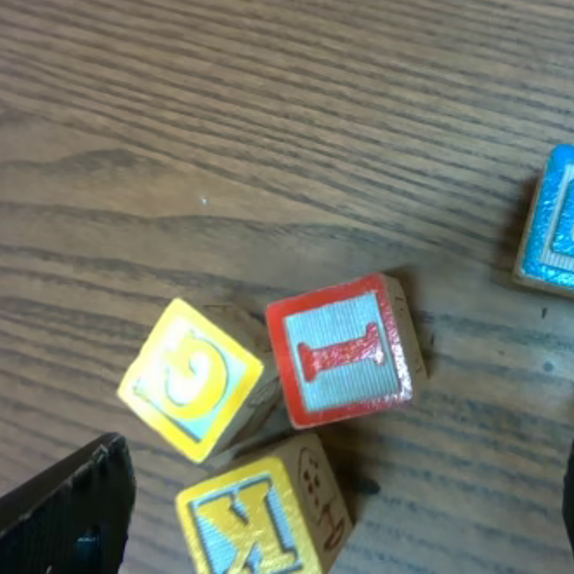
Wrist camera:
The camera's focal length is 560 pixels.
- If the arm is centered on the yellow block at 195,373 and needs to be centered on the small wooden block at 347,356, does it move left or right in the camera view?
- Right.
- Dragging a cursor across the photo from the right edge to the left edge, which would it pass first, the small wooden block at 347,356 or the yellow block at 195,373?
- The small wooden block.
